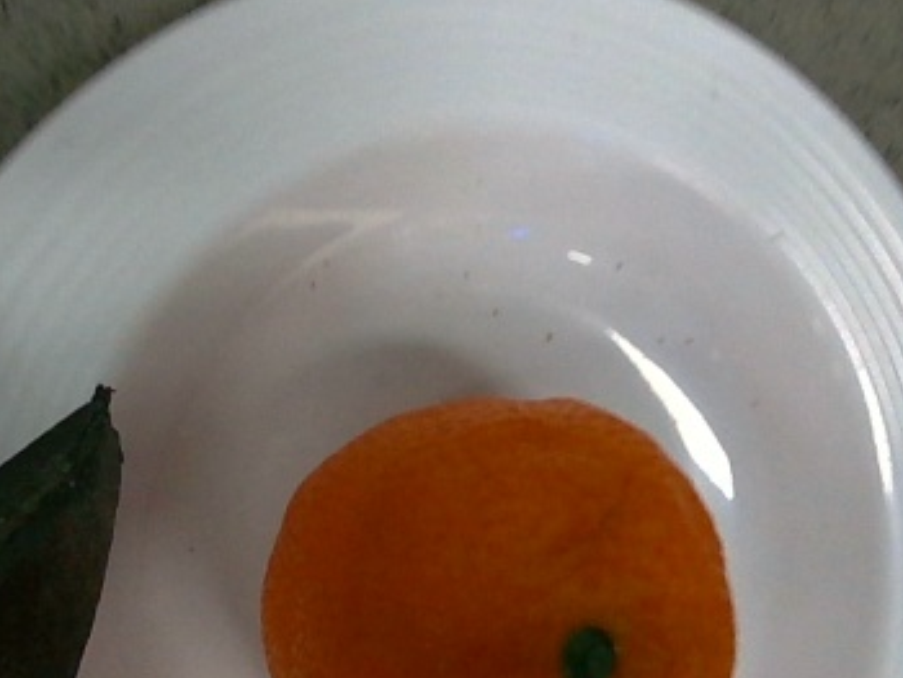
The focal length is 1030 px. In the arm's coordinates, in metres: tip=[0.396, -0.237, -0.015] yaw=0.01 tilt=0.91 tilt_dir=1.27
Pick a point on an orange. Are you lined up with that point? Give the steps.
Orange: at (499, 627)
Where the gripper would land, going straight down: (391, 488)
Error right in the image: about 0.011 m
Error up in the image: about -0.017 m
Image right, in the arm's axes = (cos(yaw), sin(yaw)) = (cos(0.01), sin(0.01)) = (1.000, 0.010)
Image up, in the arm's axes = (-sin(yaw), cos(yaw)) = (-0.010, 1.000)
Move = error right * image right + error up * image up = 0.011 * (1.000, 0.010) + (-0.017) * (-0.010, 1.000) = (0.011, -0.017) m
New position = tip + move = (0.396, -0.237) + (0.011, -0.017) = (0.407, -0.254) m
Distance to move = sqrt(0.011^2 + (-0.017)^2) = 0.02025 m
Lined up (within 0.02 m)? 0.02025 >= 0.02, so no
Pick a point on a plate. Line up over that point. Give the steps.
Plate: at (860, 297)
Where the gripper would land, going straight down: (391, 488)
Error right in the image: about 0.103 m
Error up in the image: about 0.046 m
Image right, in the arm's axes = (cos(yaw), sin(yaw)) = (cos(0.01), sin(0.01)) = (1.000, 0.010)
Image up, in the arm's axes = (-sin(yaw), cos(yaw)) = (-0.010, 1.000)
Move = error right * image right + error up * image up = 0.103 * (1.000, 0.010) + 0.046 * (-0.010, 1.000) = (0.103, 0.047) m
New position = tip + move = (0.396, -0.237) + (0.103, 0.047) = (0.499, -0.190) m
Distance to move = sqrt(0.103^2 + 0.047^2) = 0.113 m
Lined up already (within 0.02 m)? 0.113 >= 0.02, so no
